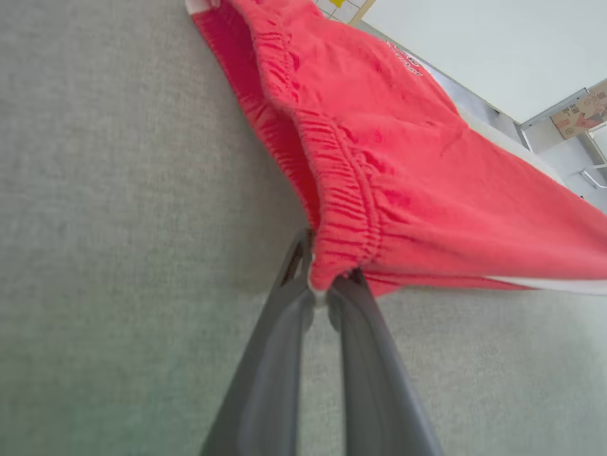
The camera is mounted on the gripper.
Operator: Quick one: depth of the spot at (124, 156)?
1. 12.4 centimetres
2. 6.5 centimetres
3. 3.4 centimetres
Robot: 1.
Operator: From the spot at (514, 50), how far is the spot at (124, 156)?
1. 140.0 centimetres
2. 70.0 centimetres
Robot: 1.
Operator: Could you tell me how far apart the spot at (131, 202) and the spot at (506, 109) really are?
1. 168.9 centimetres
2. 85.5 centimetres
Robot: 1.
